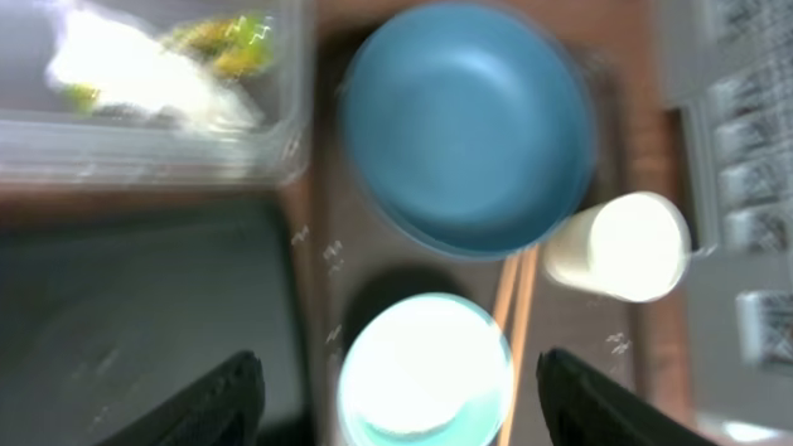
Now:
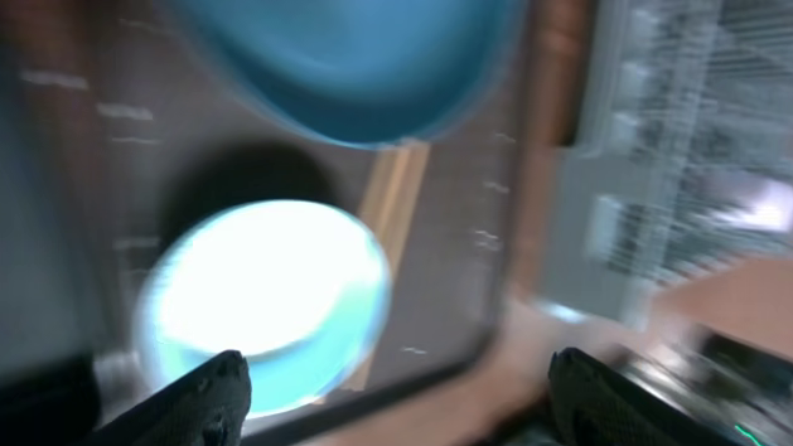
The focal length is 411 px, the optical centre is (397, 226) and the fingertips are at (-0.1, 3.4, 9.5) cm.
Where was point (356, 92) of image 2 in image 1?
[481, 223]
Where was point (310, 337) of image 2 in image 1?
[453, 423]
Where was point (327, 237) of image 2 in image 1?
[464, 332]
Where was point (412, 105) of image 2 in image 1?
[523, 224]
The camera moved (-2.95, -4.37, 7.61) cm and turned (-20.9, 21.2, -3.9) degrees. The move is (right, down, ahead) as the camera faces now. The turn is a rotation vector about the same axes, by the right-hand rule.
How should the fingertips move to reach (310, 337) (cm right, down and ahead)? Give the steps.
In image 1: (453, 423)
Lens distortion: small
Without the rotation = (453, 423) rotated by (20.9, -21.2, 3.9) degrees = (291, 259)
Shift in y = 259 − 337 = -78 px
Pixels from centre = 259 − 226 = 33 px
Depth = (focal length × move down − pixels from centre × move ahead) / shift = (411 × (-4.37) − 33 × 7.61) / (-78) = (-1796.07 − 251.13) / (-78) = -2047.2 / (-78) = 26.2 cm
Right of the camera = (x − centre x) × depth / focal length = (310 − 397) × 26.2 / 411 = -5.5 cm
Down from the camera = (y − centre y) × depth / focal length = (337 − 226) × 26.2 / 411 = 7.1 cm
From the fingertips = (right, down, depth) − fingertips = (-5.5, 7.1, 26.2) − (-0.1, 3.4, 9.5) = (-5.4, 3.7, 16.7) cm
Between the fingers? no
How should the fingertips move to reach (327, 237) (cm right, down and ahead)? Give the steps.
In image 1: (464, 332)
Lens distortion: small
Without the rotation = (464, 332) rotated by (20.9, -21.2, 3.9) degrees = (307, 177)
Shift in y = 177 − 237 = -60 px
Pixels from centre = 177 − 226 = -49 px
Depth = (focal length × move down − pixels from centre × move ahead) / shift = (411 × (-4.37) − (-49) × 7.61) / (-60) = (-1796.07 − (-372.89)) / (-60) = -1423.18 / (-60) = 23.7 cm
Right of the camera = (x − centre x) × depth / focal length = (327 − 397) × 23.7 / 411 = -4.0 cm
Down from the camera = (y − centre y) × depth / focal length = (237 − 226) × 23.7 / 411 = 0.6 cm
From the fingertips = (right, down, depth) − fingertips = (-4.0, 0.6, 23.7) − (-0.1, 3.4, 9.5) = (-3.9, -2.8, 14.2) cm
Between the fingers? no
